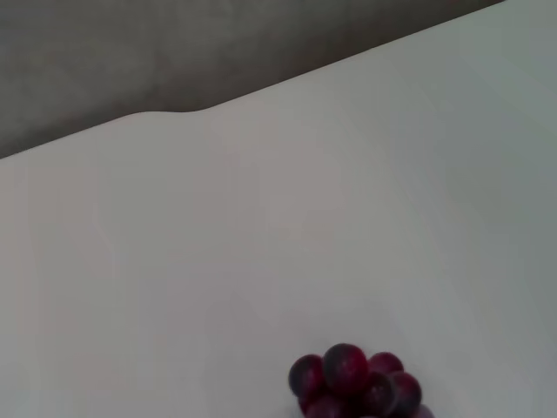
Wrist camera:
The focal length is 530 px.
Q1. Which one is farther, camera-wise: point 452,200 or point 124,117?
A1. point 124,117

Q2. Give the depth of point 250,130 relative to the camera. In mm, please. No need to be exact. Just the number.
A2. 397

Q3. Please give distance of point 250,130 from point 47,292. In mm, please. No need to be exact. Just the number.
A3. 178

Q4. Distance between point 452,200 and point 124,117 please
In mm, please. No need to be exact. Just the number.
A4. 248

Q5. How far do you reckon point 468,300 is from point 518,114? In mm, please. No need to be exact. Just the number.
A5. 162

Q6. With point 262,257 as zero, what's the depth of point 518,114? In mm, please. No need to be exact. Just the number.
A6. 59

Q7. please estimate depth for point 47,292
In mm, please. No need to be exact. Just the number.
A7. 323

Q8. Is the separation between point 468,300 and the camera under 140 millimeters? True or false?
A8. false

